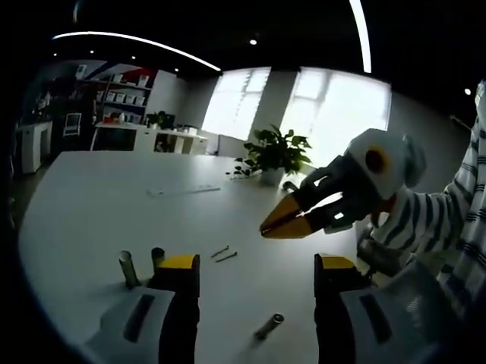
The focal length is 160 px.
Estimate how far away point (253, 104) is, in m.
3.166
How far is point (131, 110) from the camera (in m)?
3.349
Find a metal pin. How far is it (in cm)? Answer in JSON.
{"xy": [279, 318], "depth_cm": 13.1}
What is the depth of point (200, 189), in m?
0.575
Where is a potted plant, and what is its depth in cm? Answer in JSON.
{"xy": [277, 155], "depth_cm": 91.0}
